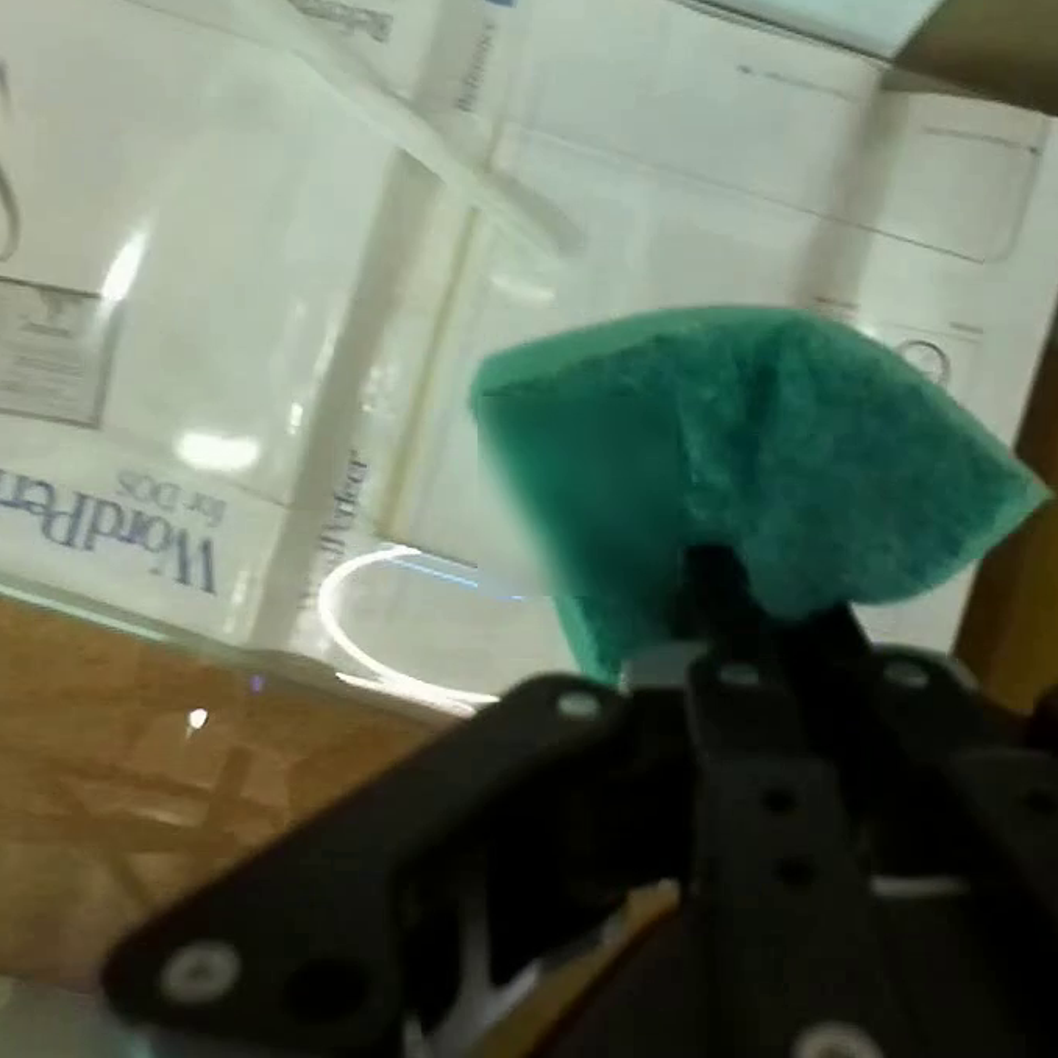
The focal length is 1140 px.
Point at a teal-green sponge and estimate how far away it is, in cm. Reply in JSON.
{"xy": [724, 423], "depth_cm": 15.3}
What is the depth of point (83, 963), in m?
0.366
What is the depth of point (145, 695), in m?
0.367
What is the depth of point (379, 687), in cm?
36.2
